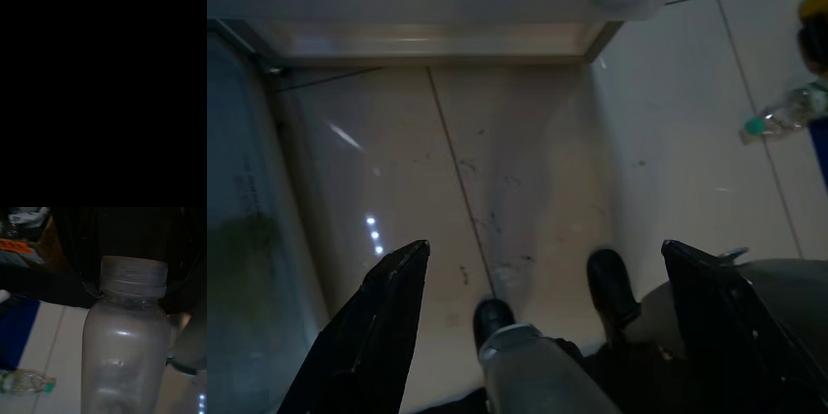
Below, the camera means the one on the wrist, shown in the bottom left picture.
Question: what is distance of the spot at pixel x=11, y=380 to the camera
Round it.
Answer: 48cm

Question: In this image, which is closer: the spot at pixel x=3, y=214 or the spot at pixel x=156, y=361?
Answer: the spot at pixel x=156, y=361

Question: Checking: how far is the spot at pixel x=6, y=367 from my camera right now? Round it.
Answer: 51cm

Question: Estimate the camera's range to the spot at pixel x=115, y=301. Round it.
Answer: 9cm

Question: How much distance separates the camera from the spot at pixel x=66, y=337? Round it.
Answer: 54cm

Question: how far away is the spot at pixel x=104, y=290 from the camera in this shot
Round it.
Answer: 9cm

